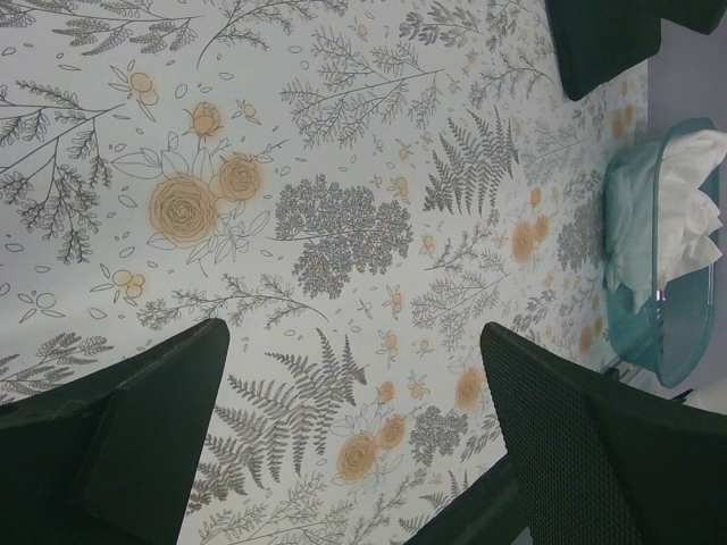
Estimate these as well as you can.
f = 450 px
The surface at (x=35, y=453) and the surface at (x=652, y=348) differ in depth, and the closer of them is the surface at (x=35, y=453).
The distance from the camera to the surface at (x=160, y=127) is 248 mm.
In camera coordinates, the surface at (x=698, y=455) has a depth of 55 mm.
